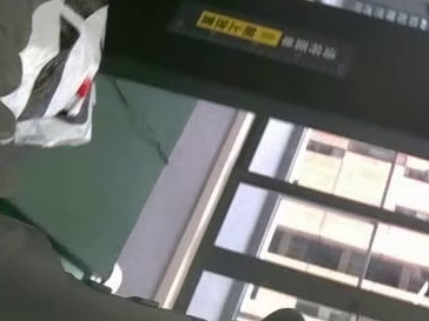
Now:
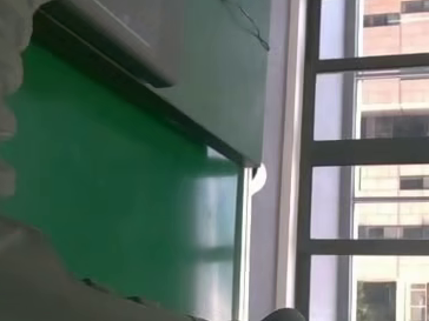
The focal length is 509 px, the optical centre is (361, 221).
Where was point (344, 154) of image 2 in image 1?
[242, 265]
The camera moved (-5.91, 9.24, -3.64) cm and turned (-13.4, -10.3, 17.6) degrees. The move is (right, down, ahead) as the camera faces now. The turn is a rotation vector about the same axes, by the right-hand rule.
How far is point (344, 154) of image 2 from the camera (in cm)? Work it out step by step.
Match in image 1: (242, 265)
Lens distortion: small
Corrected for the turn = (242, 265) rotated by (13.4, 10.3, -17.6) degrees = (335, 167)
Disparity in y = 167 - 154 = 13 px
Pixels from centre = 167 - 221 = -54 px
Depth = (focal length × move down - pixels from centre × move ahead) / disparity = (509 × 9.24 - (-54) × (-3.64)) / 13 = (4703.16 - 196.56) / 13 = 4506.6 / 13 = 346.7 cm
